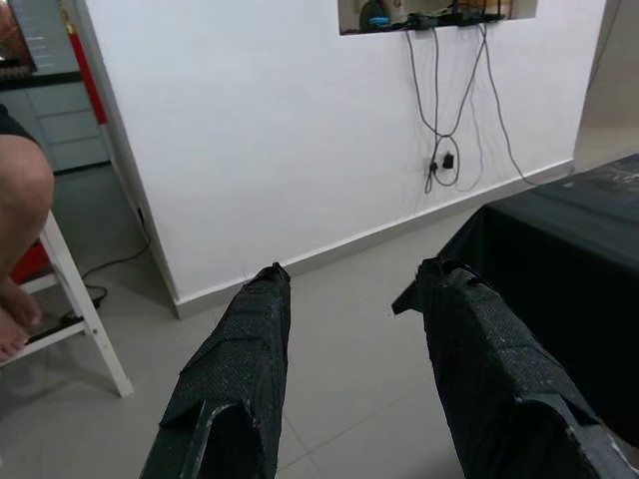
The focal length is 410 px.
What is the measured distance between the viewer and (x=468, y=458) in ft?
0.23

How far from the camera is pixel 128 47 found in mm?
986

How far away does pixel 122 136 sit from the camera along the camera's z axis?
1.09 m

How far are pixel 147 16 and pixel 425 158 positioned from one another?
1081 millimetres

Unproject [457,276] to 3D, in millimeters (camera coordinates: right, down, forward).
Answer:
(30, 9, 87)

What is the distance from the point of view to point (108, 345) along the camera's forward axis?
40.33 inches

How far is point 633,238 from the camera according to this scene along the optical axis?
0.30 m

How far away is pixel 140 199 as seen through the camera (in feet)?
4.00

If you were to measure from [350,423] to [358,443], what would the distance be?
51mm

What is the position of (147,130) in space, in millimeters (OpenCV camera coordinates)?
(-461, -283, 1078)

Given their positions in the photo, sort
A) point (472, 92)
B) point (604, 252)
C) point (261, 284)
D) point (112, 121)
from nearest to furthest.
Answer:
point (261, 284) → point (604, 252) → point (112, 121) → point (472, 92)

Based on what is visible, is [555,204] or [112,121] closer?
[555,204]

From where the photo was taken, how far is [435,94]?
152.3 centimetres

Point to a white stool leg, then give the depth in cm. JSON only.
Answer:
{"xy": [84, 300], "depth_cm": 95.4}

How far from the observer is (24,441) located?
0.96 metres

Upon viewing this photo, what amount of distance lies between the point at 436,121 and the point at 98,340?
1359 millimetres

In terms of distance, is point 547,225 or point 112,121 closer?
point 547,225

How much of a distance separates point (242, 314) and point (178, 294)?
4.305 feet
